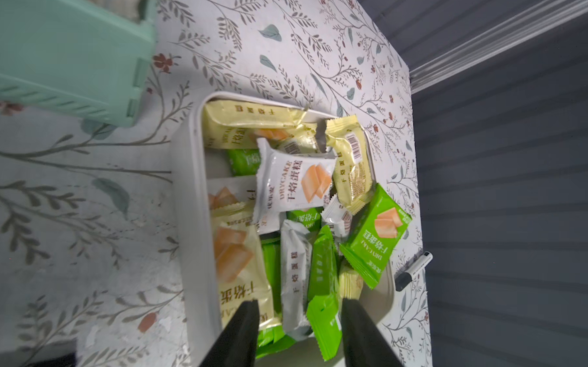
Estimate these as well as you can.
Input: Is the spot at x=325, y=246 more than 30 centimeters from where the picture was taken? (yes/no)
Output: No.
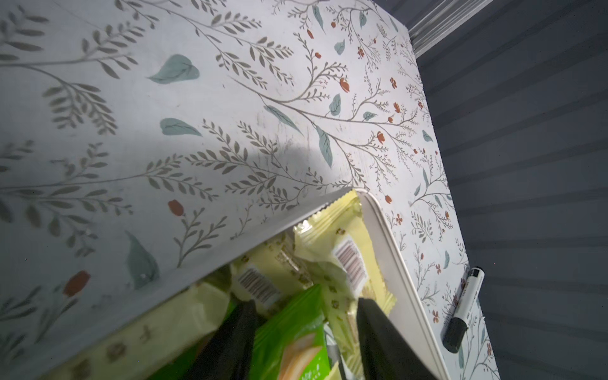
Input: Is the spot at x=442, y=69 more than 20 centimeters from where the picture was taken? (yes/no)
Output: Yes.
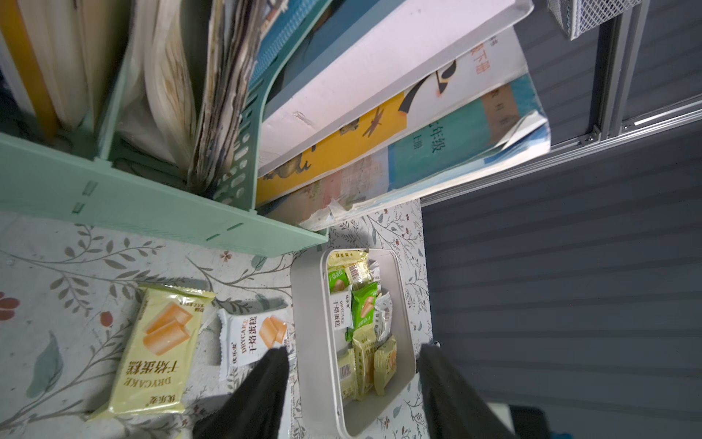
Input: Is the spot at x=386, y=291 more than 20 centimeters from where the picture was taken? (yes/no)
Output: Yes.
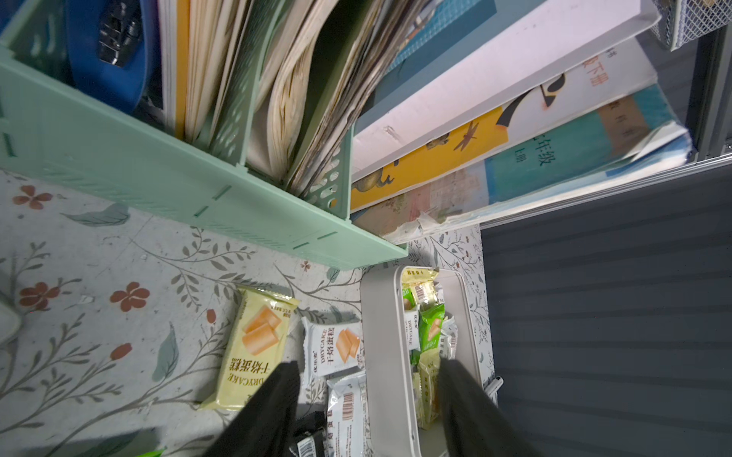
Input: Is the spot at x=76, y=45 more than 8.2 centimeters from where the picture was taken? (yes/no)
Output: Yes.
